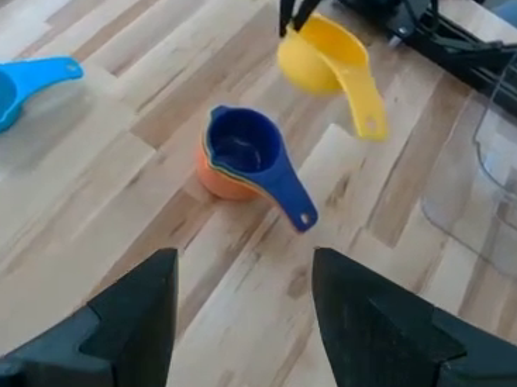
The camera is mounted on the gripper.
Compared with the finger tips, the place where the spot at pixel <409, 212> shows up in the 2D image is higher.
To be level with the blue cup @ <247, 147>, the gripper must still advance 36.9 centimeters.
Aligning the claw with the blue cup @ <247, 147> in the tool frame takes 2.7 centimeters to the right and 6.4 centimeters down.
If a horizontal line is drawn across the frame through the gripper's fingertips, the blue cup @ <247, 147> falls above it.
